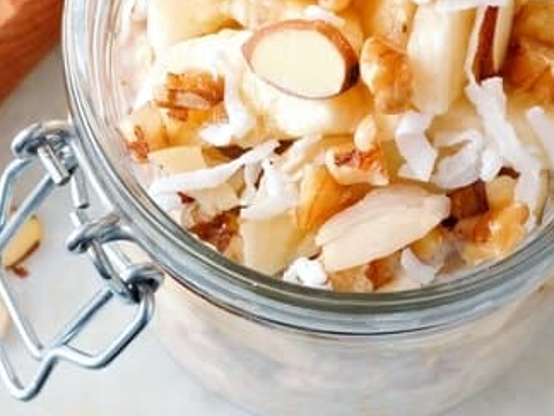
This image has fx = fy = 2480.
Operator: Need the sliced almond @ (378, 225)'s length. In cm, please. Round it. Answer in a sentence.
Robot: My estimate is 2 cm.
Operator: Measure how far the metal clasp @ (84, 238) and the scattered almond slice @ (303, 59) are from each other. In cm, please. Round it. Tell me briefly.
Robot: About 5 cm, straight-line.
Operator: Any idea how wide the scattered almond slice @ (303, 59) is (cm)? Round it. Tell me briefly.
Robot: Somewhere near 1 cm.
